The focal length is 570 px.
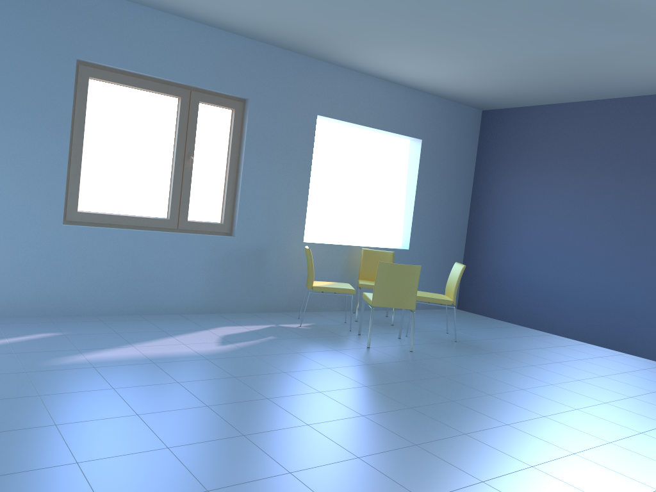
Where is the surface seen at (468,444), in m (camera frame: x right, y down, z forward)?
(0.68, 0.96, 2.74)

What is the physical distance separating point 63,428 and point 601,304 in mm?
5102

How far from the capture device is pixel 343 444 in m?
2.58

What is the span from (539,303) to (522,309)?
23 cm

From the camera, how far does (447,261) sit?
6.99m

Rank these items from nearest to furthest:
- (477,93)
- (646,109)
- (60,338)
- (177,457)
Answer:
(177,457), (60,338), (646,109), (477,93)

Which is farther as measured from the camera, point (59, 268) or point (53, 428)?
point (59, 268)

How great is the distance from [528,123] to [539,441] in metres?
4.50

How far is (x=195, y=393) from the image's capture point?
3042 millimetres

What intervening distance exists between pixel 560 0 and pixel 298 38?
2209 millimetres

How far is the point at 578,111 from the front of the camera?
6035 millimetres

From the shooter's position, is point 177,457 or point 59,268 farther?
point 59,268

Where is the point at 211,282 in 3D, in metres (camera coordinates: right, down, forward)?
(-1.06, 0.33, 5.14)

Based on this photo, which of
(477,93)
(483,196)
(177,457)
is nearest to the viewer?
(177,457)

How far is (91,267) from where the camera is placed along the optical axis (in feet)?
14.8

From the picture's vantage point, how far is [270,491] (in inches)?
82.0

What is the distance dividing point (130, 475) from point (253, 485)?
0.45m

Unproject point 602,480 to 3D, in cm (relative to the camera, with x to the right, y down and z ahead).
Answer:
(121, 104, 251)

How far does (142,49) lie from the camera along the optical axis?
4.54 meters

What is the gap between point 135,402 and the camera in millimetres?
2806

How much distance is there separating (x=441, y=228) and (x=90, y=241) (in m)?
4.01

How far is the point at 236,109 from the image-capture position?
514 centimetres

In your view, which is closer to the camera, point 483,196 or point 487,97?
point 487,97
